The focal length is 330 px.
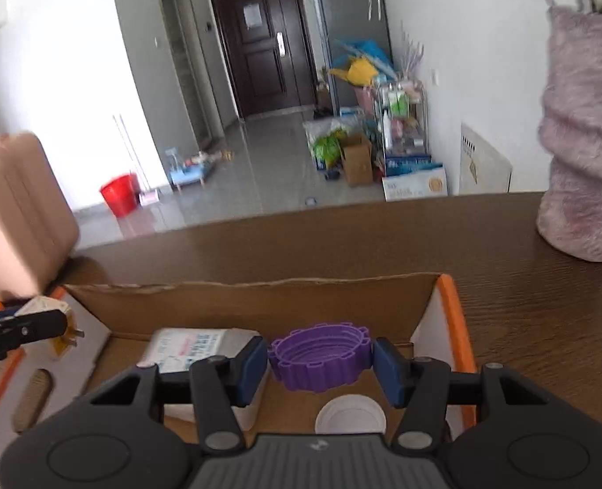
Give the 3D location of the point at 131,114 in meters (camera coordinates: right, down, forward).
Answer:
(-1.351, -1.043, 2.206)

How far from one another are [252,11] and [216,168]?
2.382 m

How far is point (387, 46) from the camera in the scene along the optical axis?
221.4 centimetres

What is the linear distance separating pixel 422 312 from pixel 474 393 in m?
0.116

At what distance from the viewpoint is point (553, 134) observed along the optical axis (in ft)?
0.714

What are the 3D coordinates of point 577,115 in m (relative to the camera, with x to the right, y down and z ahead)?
(0.221, -0.112, 0.181)

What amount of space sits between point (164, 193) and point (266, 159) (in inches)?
37.01

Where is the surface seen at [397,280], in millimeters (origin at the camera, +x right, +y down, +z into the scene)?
(56, 20, 182)

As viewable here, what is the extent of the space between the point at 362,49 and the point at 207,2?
284.7cm

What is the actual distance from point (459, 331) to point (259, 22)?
4.513m

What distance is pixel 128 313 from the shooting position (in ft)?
0.822

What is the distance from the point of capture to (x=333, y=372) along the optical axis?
11.7 centimetres

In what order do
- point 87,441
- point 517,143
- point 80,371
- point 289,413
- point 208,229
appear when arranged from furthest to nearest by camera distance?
point 517,143
point 208,229
point 80,371
point 289,413
point 87,441

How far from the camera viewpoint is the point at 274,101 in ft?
13.633

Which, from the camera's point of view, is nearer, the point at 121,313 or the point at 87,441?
the point at 87,441

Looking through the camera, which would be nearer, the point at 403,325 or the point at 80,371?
the point at 403,325

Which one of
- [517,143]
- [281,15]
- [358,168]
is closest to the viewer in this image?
[517,143]

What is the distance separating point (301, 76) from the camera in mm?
3935

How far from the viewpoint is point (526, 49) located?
0.537 m

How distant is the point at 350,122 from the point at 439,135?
0.998m

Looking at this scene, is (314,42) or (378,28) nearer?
(378,28)

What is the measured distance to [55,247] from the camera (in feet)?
1.278

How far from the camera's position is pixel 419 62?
5.003ft
